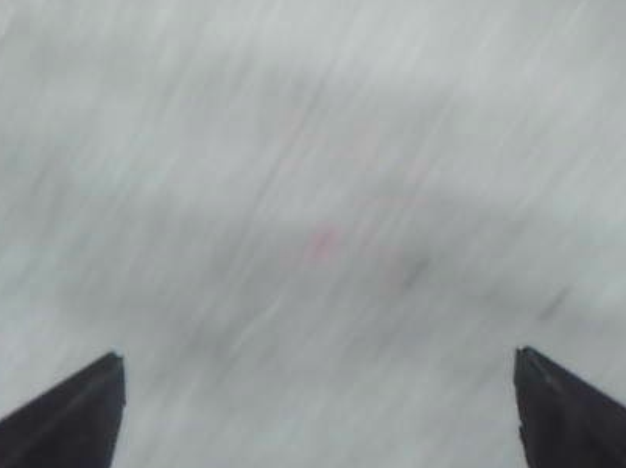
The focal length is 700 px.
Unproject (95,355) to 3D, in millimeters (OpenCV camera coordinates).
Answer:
(-77, 43, 254)

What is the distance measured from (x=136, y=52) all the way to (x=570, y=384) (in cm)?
23.0

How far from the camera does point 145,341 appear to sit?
0.840 feet

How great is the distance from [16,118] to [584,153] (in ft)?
0.741

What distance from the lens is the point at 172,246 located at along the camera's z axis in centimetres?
26.6

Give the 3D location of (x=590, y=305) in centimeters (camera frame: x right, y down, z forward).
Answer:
(10.4, 2.7, 26.5)

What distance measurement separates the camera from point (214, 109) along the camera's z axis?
0.922 feet

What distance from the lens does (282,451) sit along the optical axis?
24.8cm

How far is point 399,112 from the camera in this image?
0.283 m

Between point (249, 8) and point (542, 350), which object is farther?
point (249, 8)

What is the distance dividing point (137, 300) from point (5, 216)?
0.198ft

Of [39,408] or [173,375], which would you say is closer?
[39,408]

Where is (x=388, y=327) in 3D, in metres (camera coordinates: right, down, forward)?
(0.028, 0.034, 0.261)

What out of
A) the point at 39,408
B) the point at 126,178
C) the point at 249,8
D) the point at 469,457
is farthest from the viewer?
the point at 249,8

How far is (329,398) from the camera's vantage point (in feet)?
0.830

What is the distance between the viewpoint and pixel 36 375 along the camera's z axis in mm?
252

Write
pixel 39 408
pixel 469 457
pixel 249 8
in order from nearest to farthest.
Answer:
pixel 39 408
pixel 469 457
pixel 249 8

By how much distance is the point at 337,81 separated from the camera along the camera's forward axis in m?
0.286

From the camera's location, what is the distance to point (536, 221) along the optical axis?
0.896 ft

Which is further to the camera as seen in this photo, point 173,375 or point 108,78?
point 108,78

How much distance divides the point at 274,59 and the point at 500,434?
16.8cm

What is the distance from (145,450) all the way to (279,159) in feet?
0.383
